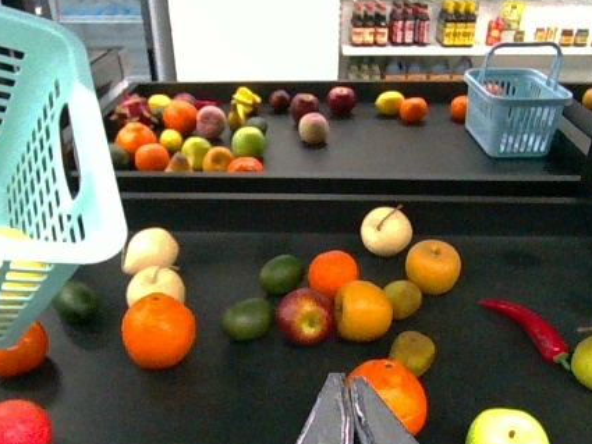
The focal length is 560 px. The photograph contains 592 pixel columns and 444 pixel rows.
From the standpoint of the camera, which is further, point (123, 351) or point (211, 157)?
point (211, 157)

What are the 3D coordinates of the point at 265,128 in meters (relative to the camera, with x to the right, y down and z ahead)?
(-0.079, -0.239, 1.467)

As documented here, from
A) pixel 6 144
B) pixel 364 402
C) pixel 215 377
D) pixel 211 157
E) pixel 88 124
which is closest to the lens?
pixel 364 402

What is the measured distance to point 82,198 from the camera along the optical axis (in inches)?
16.95

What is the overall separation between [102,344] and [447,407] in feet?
1.532

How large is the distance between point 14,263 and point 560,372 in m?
0.639

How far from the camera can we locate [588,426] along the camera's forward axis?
0.614 meters

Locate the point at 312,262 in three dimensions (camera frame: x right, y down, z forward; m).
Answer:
(0.026, 0.063, 0.855)

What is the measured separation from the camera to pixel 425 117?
159.4 centimetres

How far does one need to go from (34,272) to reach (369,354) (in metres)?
0.472

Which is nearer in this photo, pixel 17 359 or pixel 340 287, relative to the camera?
pixel 17 359

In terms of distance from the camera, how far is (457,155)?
135.4 cm

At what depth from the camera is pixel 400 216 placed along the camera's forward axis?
3.105ft

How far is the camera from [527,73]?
1512 mm

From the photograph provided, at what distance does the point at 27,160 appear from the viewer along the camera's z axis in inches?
21.86

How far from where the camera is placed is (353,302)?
0.743 meters

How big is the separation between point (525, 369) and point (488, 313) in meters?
0.119

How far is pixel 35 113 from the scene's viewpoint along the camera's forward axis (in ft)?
1.789

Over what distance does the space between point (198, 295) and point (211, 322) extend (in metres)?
0.070

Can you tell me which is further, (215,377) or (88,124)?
(215,377)

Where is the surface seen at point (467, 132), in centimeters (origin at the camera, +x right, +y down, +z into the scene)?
(45.2, -23.3, 148.6)

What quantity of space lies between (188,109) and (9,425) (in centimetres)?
109.5

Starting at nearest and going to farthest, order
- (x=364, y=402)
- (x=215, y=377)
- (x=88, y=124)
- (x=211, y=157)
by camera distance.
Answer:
(x=364, y=402) < (x=88, y=124) < (x=215, y=377) < (x=211, y=157)
